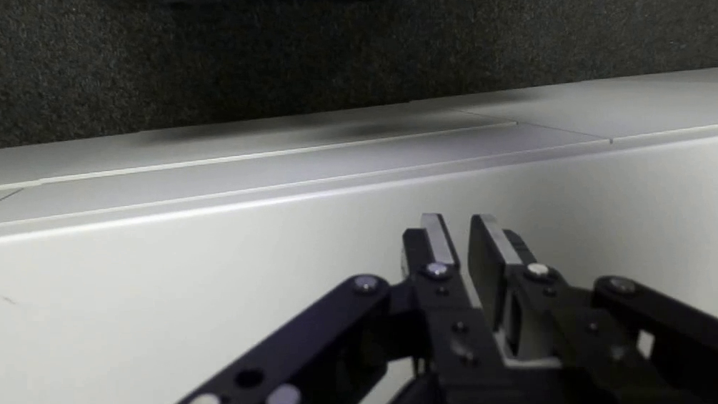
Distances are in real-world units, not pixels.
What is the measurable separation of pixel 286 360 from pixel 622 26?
1.622 meters

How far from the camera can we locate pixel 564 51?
138.6cm

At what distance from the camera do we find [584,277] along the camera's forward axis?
0.440 meters

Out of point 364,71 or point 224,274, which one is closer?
point 224,274

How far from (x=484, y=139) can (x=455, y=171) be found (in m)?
0.162

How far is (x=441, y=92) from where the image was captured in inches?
52.61

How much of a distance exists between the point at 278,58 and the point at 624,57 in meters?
1.013

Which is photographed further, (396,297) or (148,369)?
(148,369)

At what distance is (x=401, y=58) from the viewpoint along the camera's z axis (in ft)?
4.236

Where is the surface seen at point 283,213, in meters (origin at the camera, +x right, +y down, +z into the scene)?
(-0.057, 0.008, 0.374)

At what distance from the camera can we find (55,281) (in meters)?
0.354

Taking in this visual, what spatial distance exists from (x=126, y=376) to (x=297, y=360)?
0.346 m

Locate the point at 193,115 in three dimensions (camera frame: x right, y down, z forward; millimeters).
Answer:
(-412, -217, 1221)

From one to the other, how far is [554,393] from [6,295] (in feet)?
1.273

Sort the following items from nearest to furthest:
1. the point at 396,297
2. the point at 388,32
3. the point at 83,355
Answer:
the point at 396,297, the point at 83,355, the point at 388,32

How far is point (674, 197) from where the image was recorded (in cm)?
43.9

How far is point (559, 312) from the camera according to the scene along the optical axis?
104 mm

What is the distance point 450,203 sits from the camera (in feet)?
1.307

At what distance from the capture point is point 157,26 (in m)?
1.158

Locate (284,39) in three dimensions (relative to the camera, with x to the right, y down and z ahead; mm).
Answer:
(-186, -408, 1219)

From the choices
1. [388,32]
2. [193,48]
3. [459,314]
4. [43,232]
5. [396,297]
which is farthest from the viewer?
[388,32]

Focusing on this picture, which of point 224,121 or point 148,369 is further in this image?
point 224,121

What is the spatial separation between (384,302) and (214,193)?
31.0 centimetres
